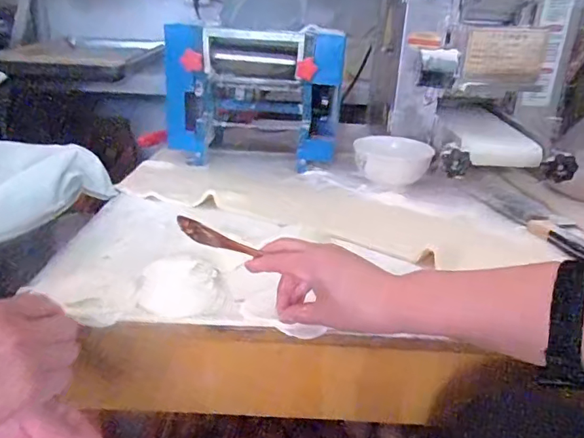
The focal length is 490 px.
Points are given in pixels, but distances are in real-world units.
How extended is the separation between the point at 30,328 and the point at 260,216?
41.8cm

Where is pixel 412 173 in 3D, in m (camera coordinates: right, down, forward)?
(0.209, -0.079, 0.845)

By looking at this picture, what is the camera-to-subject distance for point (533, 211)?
780 millimetres

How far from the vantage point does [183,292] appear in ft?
1.711

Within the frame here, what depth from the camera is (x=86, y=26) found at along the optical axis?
1.664 meters

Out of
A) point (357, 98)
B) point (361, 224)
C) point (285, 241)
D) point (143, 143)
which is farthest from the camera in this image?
point (357, 98)

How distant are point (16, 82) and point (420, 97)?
929 mm

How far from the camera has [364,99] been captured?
131.9cm

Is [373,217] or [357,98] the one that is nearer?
[373,217]

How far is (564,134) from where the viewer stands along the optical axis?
3.001 feet

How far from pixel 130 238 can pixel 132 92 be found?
709mm

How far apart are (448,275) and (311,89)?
0.554 m

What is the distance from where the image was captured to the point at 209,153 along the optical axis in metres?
0.969

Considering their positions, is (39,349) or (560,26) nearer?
(39,349)

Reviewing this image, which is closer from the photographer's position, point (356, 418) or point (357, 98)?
point (356, 418)

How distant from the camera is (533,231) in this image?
724mm

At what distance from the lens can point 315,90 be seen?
90.9 cm

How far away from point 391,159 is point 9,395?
2.135 ft

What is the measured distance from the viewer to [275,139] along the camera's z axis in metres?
1.052

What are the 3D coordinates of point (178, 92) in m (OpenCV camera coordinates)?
(-0.204, -0.228, 0.876)

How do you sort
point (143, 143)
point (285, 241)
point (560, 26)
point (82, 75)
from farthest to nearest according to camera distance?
point (82, 75), point (143, 143), point (560, 26), point (285, 241)

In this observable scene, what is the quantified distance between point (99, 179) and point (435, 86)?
57.3 cm

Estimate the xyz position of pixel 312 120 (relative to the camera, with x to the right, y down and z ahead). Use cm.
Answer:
(4.1, -19.5, 97.1)
